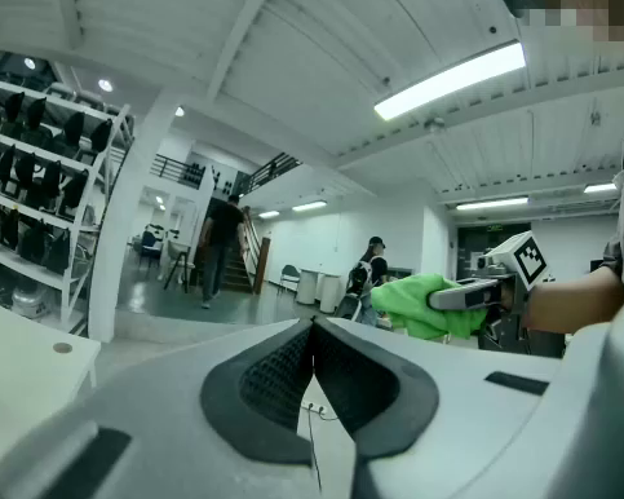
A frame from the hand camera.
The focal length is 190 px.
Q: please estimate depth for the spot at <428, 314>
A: 0.8 ft
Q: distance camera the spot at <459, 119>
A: 4.7 ft
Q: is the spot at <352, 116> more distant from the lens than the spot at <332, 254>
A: no
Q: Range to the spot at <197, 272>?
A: 11.5 ft
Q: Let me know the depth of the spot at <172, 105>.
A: 4.8 ft
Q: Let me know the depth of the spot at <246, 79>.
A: 5.1 ft
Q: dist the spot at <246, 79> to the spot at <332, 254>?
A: 11.5 ft
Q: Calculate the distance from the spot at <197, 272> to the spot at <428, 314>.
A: 13.3 ft
